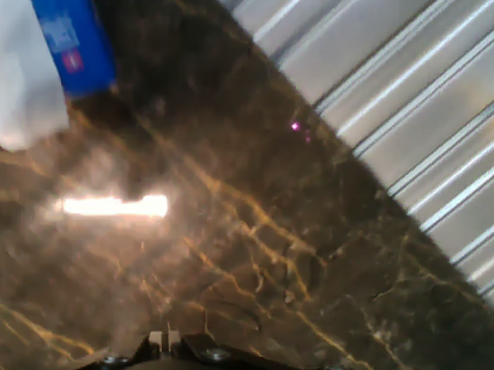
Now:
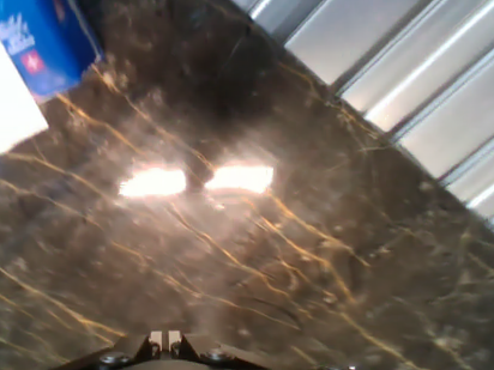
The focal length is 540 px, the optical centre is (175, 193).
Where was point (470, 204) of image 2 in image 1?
[411, 210]
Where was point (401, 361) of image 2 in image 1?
[343, 355]
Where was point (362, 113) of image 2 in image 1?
[335, 129]
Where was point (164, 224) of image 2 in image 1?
[147, 229]
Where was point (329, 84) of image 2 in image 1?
[311, 103]
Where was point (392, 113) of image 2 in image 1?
[359, 130]
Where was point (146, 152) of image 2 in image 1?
[141, 159]
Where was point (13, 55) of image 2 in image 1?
[55, 53]
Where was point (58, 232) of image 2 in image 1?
[33, 238]
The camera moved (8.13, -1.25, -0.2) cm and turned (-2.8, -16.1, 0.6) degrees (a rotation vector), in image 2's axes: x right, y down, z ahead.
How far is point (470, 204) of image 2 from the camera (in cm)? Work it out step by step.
In image 1: (411, 210)
Lens distortion: small
With the camera's turn undone = (411, 210) rotated by (2.8, 16.1, -0.6) degrees = (623, 180)
Disparity in x = 623 - 470 = 153 px
Pixels from centre = 623 - 175 = 448 px
Depth = (focal length * move right - pixels from centre * move ahead) / disparity = (540 * 8.13 - 448 * (-0.2)) / 153 = (4390.2 - (-89.6)) / 153 = 4479.8 / 153 = 29.3 cm
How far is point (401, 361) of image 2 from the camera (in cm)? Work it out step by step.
In image 1: (343, 355)
Lens distortion: small
With the camera's turn undone = (343, 355) rotated by (2.8, 16.1, -0.6) degrees = (529, 344)
Disparity in x = 529 - 401 = 128 px
Pixels from centre = 529 - 175 = 354 px
Depth = (focal length * move right - pixels from centre * move ahead) / disparity = (540 * 8.13 - 354 * (-0.2)) / 128 = (4390.2 - (-70.8)) / 128 = 4461 / 128 = 34.9 cm
